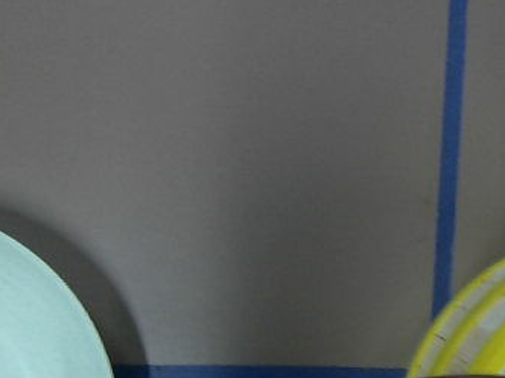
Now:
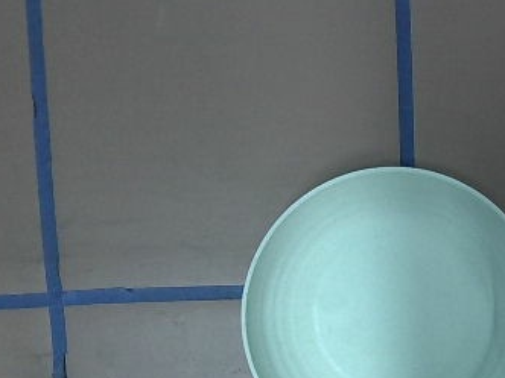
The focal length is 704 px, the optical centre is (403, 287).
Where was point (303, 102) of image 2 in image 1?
out of view
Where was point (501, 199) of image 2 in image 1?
[85, 253]
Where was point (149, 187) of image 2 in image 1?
out of view
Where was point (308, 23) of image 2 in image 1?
out of view
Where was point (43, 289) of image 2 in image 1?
out of view
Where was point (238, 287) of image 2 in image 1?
out of view
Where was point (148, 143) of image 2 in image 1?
out of view
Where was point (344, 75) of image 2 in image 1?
out of view
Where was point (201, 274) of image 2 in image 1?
out of view
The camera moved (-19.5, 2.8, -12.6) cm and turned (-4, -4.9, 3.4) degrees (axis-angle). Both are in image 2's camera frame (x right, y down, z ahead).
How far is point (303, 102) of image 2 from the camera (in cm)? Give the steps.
In image 1: out of view, so can't triangulate
Depth by eye ≈ 47.4 cm
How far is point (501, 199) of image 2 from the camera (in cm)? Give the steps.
In image 1: (85, 253)
Lens distortion: small
With the camera's turn undone = (85, 253) rotated by (4, 4.9, -3.4) degrees = (151, 222)
Parallax in x = 151 - 501 = -350 px
Pixels from centre = 151 - 403 = -252 px
Depth = (focal length · move right - pixels from centre · move ahead) / parallax = (704 · (-19.5) - (-252) · (-12.6)) / (-350) = (-13728 - 3175.2) / (-350) = -16903.2 / (-350) = 48.3 cm
